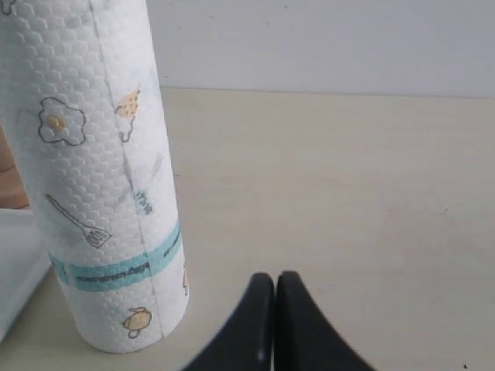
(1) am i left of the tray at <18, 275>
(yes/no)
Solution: no
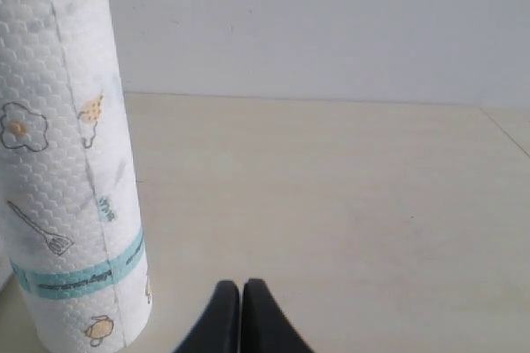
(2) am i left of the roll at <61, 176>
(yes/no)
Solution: no
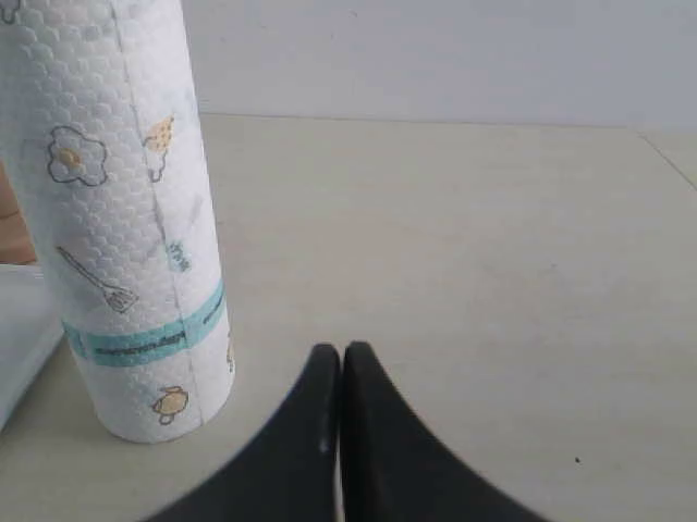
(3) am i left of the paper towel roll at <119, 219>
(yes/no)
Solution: no
